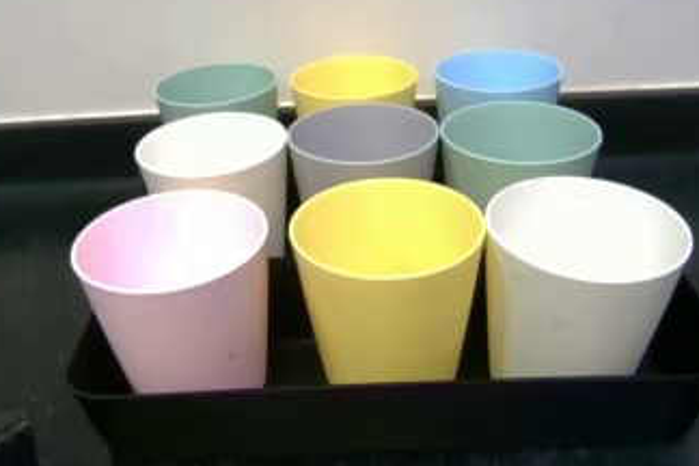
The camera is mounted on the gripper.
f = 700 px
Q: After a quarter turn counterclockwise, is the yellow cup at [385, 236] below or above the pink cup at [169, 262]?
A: above
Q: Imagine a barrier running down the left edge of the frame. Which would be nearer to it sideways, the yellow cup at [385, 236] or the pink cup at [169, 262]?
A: the pink cup
